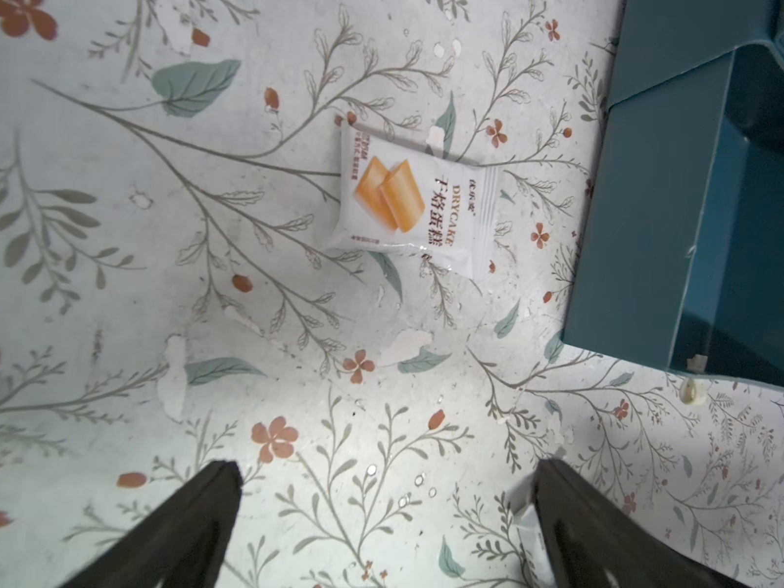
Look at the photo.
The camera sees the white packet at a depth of 14 cm.
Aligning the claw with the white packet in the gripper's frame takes 1 cm to the right and 6 cm up.
